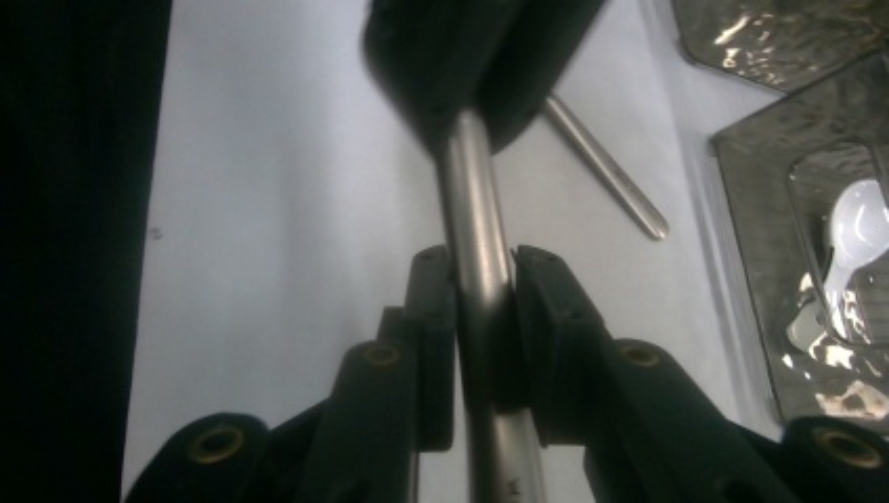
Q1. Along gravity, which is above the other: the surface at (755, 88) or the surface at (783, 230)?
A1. The surface at (783, 230) is higher.

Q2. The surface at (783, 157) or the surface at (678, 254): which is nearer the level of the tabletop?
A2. It's the surface at (678, 254).

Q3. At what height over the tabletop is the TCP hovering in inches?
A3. I'd estimate 1.4 inches.

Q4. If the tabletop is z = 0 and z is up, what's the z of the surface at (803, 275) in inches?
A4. Its height is 1.1 inches.

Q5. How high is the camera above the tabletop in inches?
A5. The camera is at 5.1 inches.

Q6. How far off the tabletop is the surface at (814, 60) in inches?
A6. It's 1.1 inches up.

